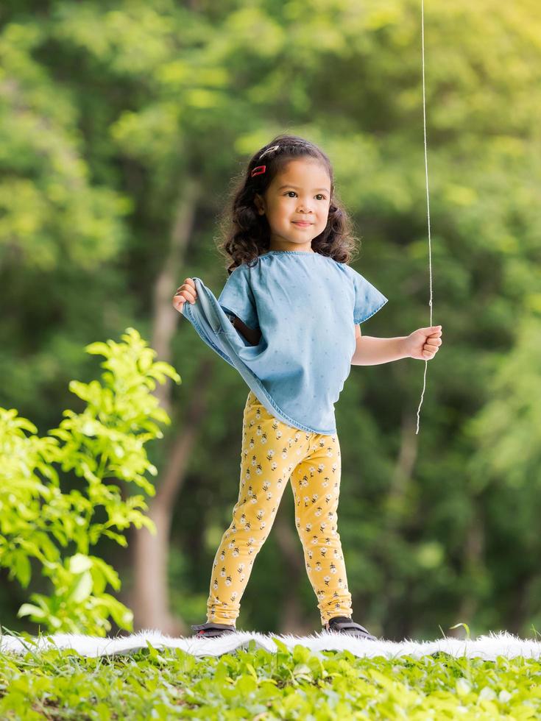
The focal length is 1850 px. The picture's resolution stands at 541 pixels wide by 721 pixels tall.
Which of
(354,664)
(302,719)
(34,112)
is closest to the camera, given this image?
(302,719)

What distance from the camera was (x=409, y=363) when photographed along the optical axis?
17034 mm

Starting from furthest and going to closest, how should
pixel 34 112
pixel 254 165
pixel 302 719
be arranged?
pixel 34 112 → pixel 254 165 → pixel 302 719

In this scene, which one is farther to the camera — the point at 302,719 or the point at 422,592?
the point at 422,592

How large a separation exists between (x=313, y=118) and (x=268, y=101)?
2.37 ft

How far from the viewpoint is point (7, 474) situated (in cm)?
546

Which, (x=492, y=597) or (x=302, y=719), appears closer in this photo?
(x=302, y=719)

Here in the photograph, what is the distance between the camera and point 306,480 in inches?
178

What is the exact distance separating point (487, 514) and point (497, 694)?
13493 millimetres

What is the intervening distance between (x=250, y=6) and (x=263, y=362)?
12.9m

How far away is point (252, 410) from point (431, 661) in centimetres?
77

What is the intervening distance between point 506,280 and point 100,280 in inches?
137

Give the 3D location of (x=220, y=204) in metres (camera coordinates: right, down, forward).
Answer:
(-0.14, -0.44, 5.18)

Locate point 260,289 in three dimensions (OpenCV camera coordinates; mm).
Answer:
(-23, -167, 4359)

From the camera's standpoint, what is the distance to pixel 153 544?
52.1 ft

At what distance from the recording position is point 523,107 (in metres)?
15.9

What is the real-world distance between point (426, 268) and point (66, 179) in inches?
138

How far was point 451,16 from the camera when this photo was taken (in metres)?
15.6

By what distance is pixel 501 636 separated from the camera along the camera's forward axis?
4606mm

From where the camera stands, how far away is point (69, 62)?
55.5ft

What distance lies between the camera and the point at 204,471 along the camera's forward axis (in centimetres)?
1759

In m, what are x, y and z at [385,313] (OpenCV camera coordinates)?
(1.03, -0.42, 16.57)
